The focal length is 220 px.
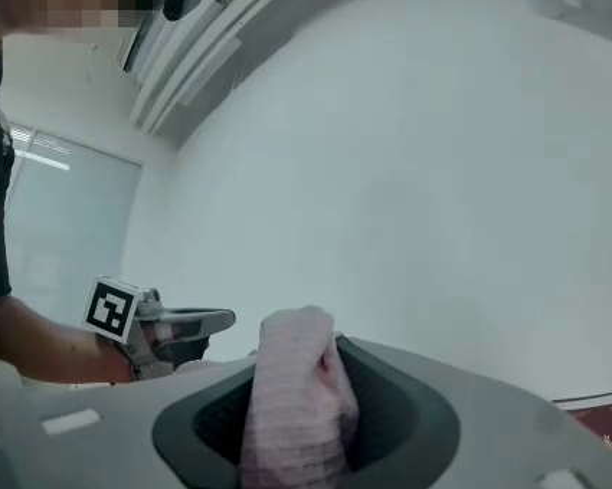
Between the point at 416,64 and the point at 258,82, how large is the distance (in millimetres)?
961

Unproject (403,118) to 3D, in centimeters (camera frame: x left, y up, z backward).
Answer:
(-25.9, 34.0, -50.7)

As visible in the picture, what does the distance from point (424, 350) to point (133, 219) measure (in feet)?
7.36

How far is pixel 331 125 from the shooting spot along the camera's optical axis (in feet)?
2.19

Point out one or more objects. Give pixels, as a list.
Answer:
- pink cloth (300, 414)

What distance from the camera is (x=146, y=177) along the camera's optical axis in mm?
1782

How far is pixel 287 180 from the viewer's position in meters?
0.75

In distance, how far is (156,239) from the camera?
1.76 metres

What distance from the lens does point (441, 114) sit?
0.44m

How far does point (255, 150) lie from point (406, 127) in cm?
66.9

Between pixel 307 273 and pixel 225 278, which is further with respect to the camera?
pixel 225 278

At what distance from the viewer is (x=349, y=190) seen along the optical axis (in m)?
0.58

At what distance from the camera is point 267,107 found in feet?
3.18

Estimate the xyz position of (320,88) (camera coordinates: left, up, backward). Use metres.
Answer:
(-0.052, 0.611, -0.747)

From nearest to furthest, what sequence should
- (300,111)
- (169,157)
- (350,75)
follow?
(350,75) < (300,111) < (169,157)

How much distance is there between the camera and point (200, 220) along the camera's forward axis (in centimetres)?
116.8

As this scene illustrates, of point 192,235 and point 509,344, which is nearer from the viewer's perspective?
point 509,344

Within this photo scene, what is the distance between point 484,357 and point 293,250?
556 millimetres
